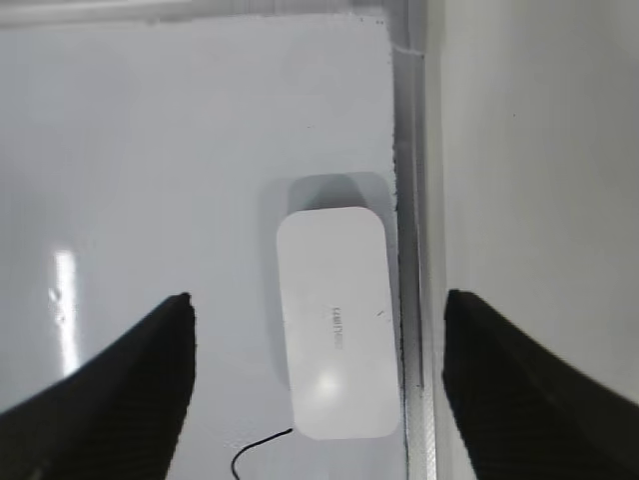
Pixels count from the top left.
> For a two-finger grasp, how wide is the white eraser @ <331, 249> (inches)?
2.4
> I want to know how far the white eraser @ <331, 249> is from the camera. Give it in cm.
27.2
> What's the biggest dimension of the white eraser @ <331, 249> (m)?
0.132
